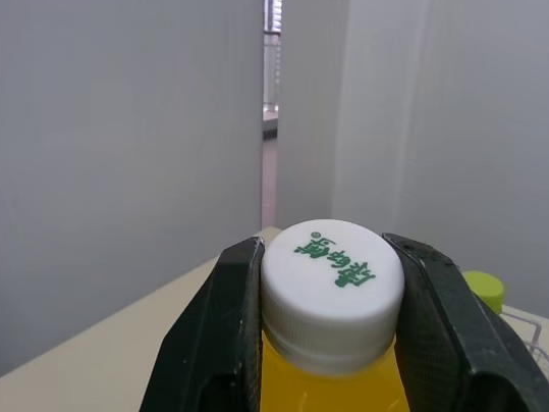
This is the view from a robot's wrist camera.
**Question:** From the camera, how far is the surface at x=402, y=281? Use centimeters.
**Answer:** approximately 8.1 cm

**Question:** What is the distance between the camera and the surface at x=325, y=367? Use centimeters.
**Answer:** approximately 7.9 cm

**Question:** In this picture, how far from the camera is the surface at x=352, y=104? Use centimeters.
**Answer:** approximately 91.4 cm

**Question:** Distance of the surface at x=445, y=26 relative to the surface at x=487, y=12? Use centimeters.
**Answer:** approximately 8.7 cm

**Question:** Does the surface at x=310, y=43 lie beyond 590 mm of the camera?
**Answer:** yep

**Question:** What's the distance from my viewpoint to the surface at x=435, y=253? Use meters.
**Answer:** approximately 0.080 m

